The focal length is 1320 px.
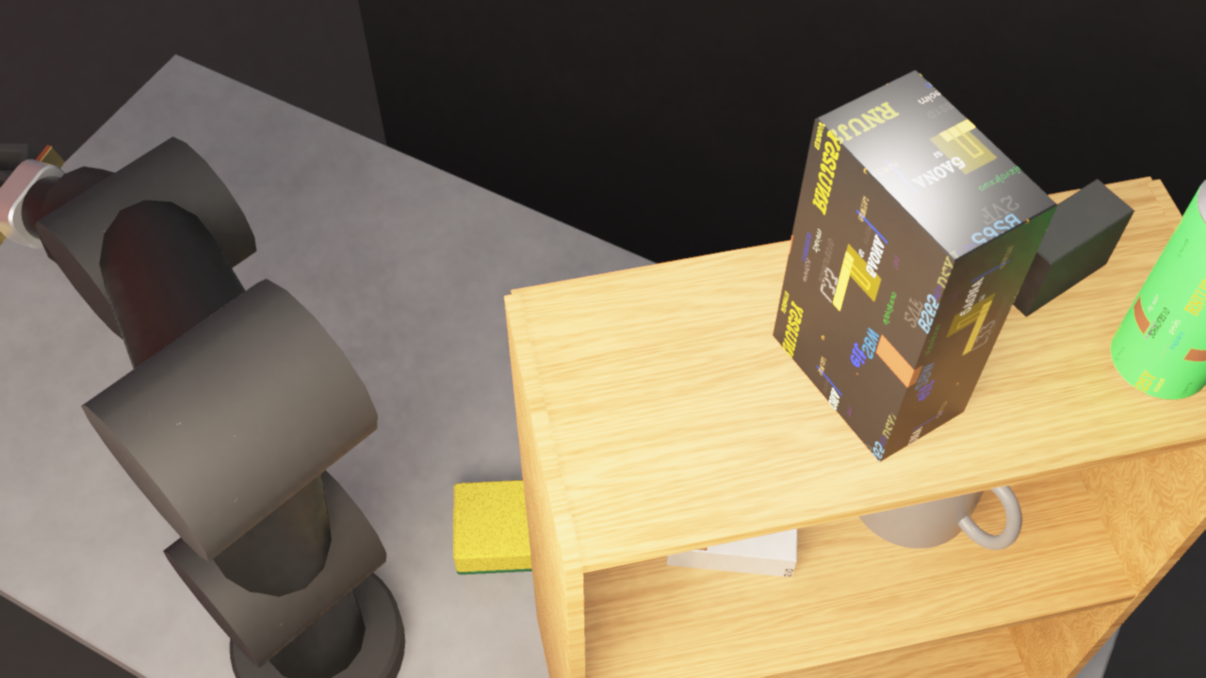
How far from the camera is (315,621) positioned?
3.143 ft

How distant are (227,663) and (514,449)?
12.29 inches

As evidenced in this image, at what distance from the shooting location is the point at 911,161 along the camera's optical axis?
1.861 ft

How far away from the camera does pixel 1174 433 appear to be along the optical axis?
27.25 inches

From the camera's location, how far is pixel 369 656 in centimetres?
107.9

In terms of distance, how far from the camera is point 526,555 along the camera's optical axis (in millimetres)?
1130

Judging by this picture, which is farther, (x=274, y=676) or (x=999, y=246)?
(x=274, y=676)

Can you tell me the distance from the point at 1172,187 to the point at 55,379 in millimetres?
1145

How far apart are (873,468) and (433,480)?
608 mm

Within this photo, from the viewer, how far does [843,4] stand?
4.630 ft

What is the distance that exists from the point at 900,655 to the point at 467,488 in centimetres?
39.7

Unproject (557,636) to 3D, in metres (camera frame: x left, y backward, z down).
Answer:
(0.029, -0.845, 0.191)

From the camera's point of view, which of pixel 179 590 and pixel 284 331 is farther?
pixel 179 590

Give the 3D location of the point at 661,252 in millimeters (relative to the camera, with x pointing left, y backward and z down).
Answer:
(-86, -1927, -126)

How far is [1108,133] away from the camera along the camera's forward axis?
53.78 inches

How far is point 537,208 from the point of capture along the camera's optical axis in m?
2.00

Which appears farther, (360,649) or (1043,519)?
(360,649)
